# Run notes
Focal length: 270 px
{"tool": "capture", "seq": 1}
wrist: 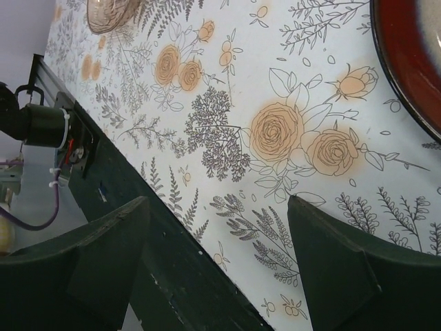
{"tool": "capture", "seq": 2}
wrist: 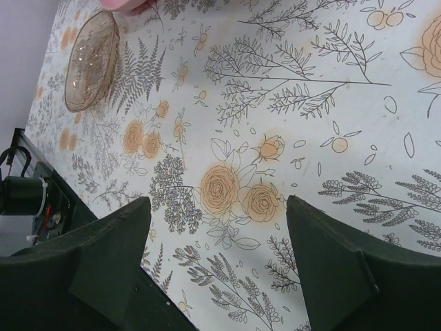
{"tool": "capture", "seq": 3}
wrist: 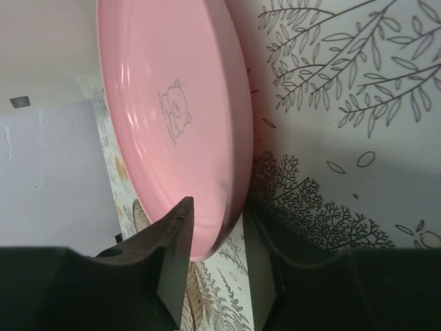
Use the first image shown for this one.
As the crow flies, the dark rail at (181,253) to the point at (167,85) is 0.160 meters.
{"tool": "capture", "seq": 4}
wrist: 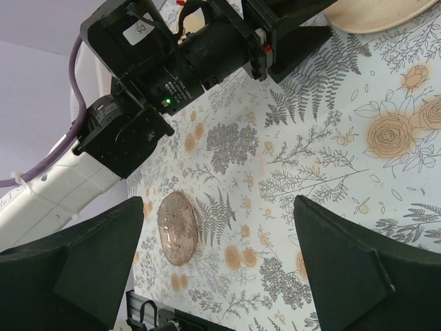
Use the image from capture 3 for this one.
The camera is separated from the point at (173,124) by 0.194 meters.
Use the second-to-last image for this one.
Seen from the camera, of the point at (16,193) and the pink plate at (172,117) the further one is the point at (16,193).
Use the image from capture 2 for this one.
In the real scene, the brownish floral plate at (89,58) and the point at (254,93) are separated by 0.339 meters, point to point.
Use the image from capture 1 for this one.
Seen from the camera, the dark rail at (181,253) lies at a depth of 0.239 meters.
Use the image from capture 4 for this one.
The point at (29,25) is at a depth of 0.693 meters.
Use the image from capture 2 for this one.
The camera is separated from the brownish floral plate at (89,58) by 0.425 meters.
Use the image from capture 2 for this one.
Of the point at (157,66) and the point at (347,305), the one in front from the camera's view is the point at (347,305).
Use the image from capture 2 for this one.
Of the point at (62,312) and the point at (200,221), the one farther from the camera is the point at (200,221).
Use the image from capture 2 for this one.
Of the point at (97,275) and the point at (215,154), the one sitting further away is the point at (215,154).
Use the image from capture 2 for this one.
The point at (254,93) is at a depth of 0.208 meters.
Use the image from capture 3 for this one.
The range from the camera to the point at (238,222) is 0.168 meters.
